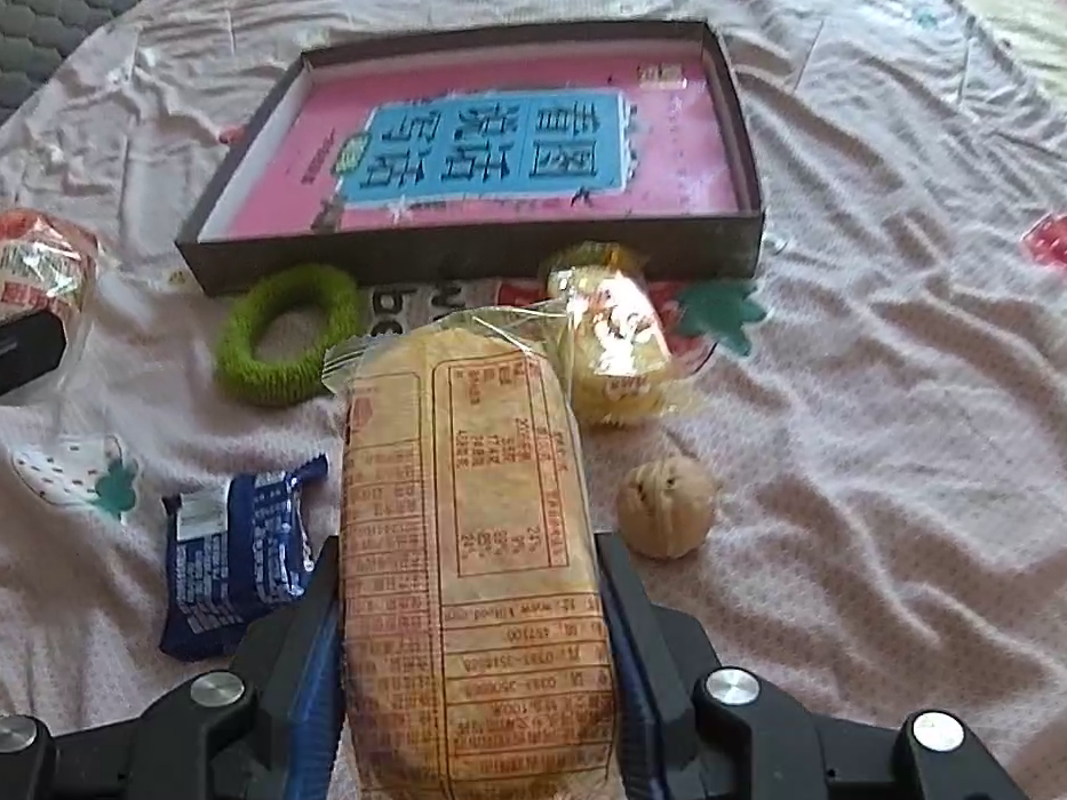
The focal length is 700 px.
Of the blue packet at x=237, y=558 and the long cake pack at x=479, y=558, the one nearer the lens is the long cake pack.
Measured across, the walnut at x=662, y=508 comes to 3.2 centimetres.
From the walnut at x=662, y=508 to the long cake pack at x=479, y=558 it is 12.7 centimetres.
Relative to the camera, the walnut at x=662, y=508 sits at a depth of 21.2 centimetres.
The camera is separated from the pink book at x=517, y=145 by 40.8 centimetres.
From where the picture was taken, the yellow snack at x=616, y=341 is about 26.3 centimetres away.
